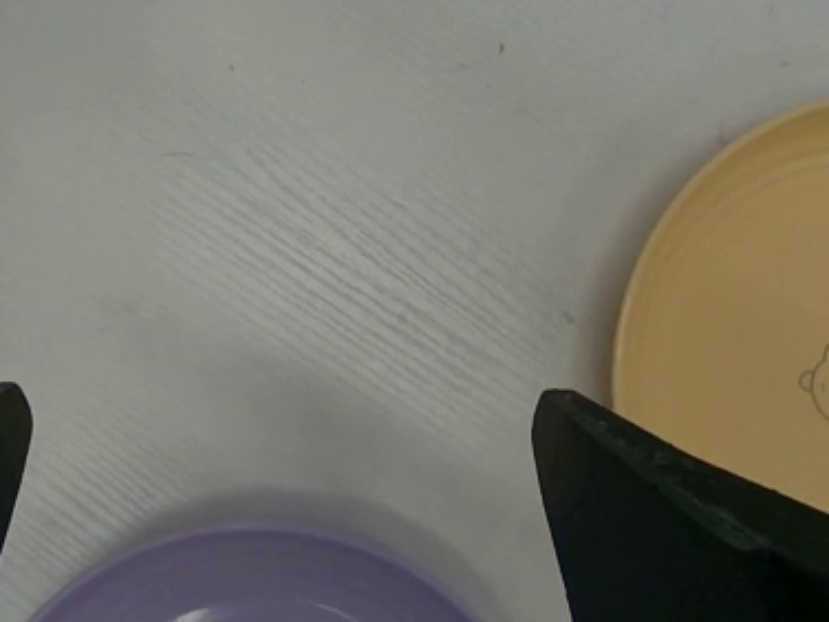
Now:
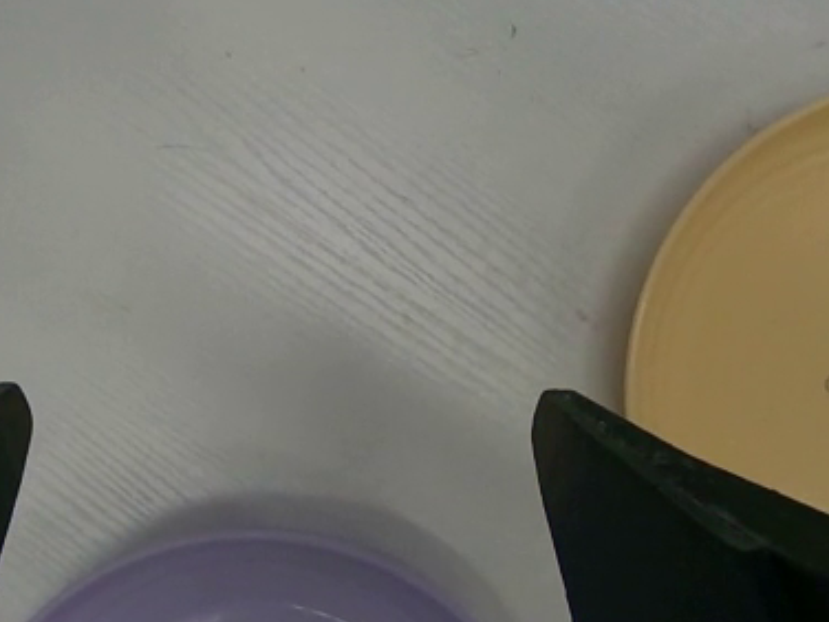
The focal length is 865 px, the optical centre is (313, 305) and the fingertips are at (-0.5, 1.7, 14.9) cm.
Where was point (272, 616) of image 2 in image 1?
[269, 608]
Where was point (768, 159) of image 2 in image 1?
[739, 169]
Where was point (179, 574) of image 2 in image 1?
[181, 567]
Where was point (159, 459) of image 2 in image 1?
[161, 456]
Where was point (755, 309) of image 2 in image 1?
[731, 311]
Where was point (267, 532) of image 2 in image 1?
[267, 524]
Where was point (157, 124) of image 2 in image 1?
[162, 133]
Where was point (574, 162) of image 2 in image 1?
[560, 171]
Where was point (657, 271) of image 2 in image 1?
[639, 274]
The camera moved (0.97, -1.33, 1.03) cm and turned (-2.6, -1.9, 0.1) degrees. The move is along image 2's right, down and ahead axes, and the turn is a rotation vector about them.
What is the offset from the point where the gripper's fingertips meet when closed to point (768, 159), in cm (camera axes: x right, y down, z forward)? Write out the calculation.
Same point in image 1: (739, 169)
Lens distortion: small
Corrected for the turn = (739, 169) rotated by (2.6, 1.9, -0.1) degrees = (779, 125)
Parallax in y = 125 - 159 = -34 px
Pixels from centre = 125 - 305 = -180 px
Depth = (focal length * move down - pixels from centre * move ahead) / parallax = (865 * (-1.33) - (-180) * 1.03) / (-34) = (-1150.45 - (-185.4)) / (-34) = -965.05 / (-34) = 28.4 cm
Right of the camera: about 15.1 cm
Down from the camera: about -4.8 cm
Offset = (right, down, depth) - fingertips = (15.1, -4.8, 28.4) - (-0.5, 1.7, 14.9) = (15.6, -6.5, 13.5) cm
Between the fingers? no
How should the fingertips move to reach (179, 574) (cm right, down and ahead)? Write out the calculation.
Same point in image 1: (181, 567)
Lens distortion: small
Corrected for the turn = (181, 567) rotated by (2.6, 1.9, -0.1) degrees = (212, 524)
Parallax in y = 524 - 574 = -50 px
Pixels from centre = 524 - 305 = 219 px
Depth = (focal length * move down - pixels from centre * move ahead) / parallax = (865 * (-1.33) - 219 * 1.03) / (-50) = (-1150.45 - 225.57) / (-50) = -1376.02 / (-50) = 27.5 cm
Right of the camera = (x - centre x) * depth / focal length = (179 - 313) * 27.5 / 865 = -4.3 cm
Down from the camera = (y - centre y) * depth / focal length = (574 - 305) * 27.5 / 865 = 8.6 cm
Offset = (right, down, depth) - fingertips = (-4.3, 8.6, 27.5) - (-0.5, 1.7, 14.9) = (-3.8, 6.9, 12.6) cm
Between the fingers? no
